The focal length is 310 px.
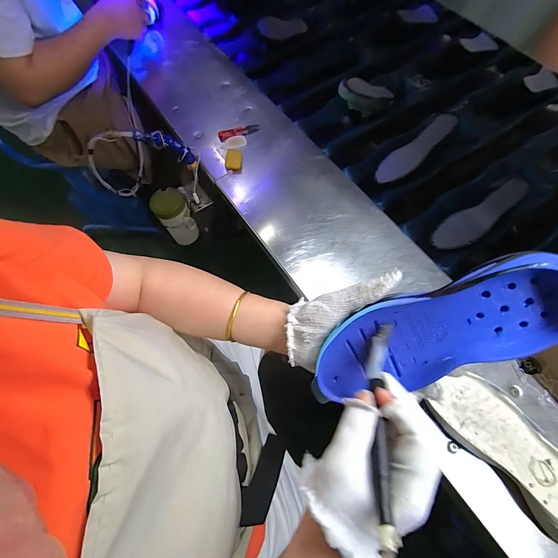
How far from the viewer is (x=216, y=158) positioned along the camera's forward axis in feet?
2.254

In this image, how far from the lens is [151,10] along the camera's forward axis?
83.5 cm

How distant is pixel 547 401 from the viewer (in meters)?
0.478

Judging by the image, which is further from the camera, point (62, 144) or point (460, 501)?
point (62, 144)

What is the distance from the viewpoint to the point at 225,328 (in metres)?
0.351

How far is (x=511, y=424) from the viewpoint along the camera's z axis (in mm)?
450

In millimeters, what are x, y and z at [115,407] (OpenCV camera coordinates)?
(-95, 74, 177)

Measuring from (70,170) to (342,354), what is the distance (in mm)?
1192

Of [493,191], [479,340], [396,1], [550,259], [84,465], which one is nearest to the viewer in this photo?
[84,465]

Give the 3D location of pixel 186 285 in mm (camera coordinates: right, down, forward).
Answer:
(-105, 8, 350)

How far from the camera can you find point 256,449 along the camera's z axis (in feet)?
1.380

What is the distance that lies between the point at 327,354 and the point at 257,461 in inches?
8.24

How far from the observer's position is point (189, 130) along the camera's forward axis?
743 mm

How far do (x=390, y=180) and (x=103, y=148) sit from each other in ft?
2.597

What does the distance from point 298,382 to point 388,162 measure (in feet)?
2.988

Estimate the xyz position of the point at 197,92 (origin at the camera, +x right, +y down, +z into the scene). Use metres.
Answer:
(-0.210, -0.478, 0.788)

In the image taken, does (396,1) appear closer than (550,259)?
No

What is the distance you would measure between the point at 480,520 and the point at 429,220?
530mm

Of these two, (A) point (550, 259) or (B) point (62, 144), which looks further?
(B) point (62, 144)

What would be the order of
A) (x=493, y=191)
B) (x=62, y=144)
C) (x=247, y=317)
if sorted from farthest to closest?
(x=62, y=144) > (x=493, y=191) > (x=247, y=317)

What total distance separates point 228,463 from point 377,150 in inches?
28.61

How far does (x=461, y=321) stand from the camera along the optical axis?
0.876ft

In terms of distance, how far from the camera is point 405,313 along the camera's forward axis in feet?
0.925
